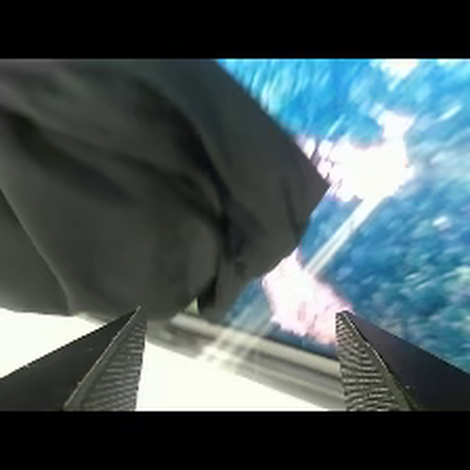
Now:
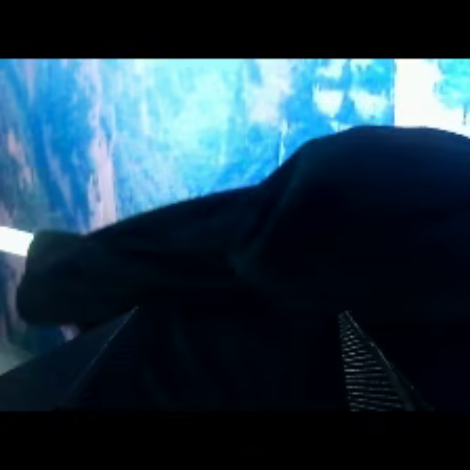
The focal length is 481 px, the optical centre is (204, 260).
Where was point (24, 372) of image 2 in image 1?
on the gripper
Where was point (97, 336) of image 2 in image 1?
on the gripper
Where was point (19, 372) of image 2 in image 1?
on the gripper
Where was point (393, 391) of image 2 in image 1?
on the gripper
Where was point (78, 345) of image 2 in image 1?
on the gripper
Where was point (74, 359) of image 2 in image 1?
on the gripper
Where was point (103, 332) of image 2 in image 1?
on the gripper
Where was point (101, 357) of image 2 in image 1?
on the gripper
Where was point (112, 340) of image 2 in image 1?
on the gripper
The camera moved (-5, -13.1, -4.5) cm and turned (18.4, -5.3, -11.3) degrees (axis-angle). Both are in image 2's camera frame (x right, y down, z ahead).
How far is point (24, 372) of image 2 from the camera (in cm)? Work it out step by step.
Same point in image 1: it moves with the camera, so can't triangulate
Estimated depth ~ 12.1 cm
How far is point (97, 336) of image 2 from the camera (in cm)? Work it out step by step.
Same point in image 1: it moves with the camera, so can't triangulate
Estimated depth ~ 14.7 cm
